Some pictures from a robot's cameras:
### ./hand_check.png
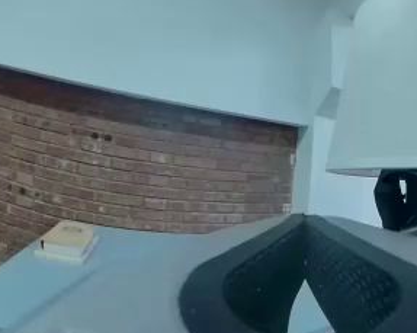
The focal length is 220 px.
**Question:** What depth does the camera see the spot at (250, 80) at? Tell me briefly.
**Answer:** Roughly 45 inches.

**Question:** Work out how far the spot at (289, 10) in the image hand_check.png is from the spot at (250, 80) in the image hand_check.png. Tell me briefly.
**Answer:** approx 24 inches

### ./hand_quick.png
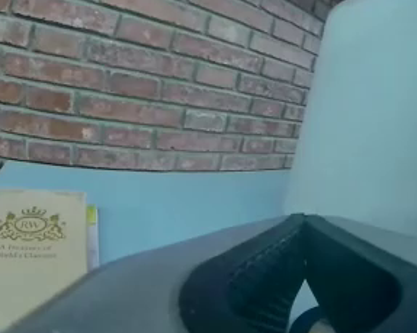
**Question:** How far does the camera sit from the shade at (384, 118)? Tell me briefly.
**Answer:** Its depth is about 3 inches.

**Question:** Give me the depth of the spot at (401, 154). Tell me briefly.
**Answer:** Roughly 3 inches.

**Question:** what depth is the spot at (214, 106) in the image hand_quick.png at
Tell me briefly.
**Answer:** 23 inches.

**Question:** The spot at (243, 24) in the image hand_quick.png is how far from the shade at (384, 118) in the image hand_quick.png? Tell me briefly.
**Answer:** Best guess: 21 inches.

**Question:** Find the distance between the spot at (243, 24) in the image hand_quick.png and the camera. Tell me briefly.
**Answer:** 19 inches or so.

